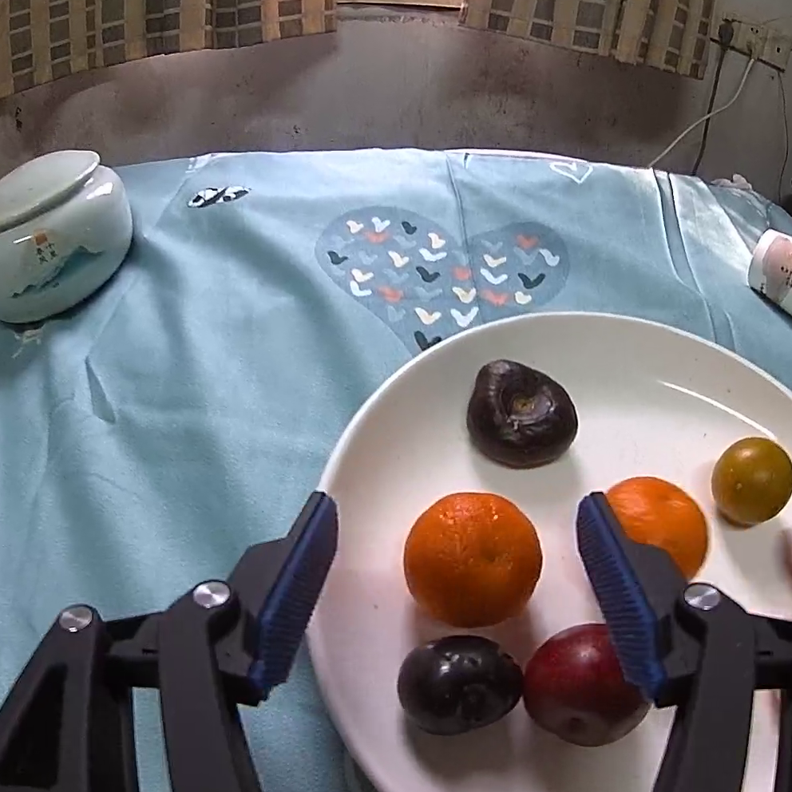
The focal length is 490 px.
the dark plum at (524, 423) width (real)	5 cm
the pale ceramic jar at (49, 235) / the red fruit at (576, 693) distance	34 cm
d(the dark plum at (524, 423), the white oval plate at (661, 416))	9 cm
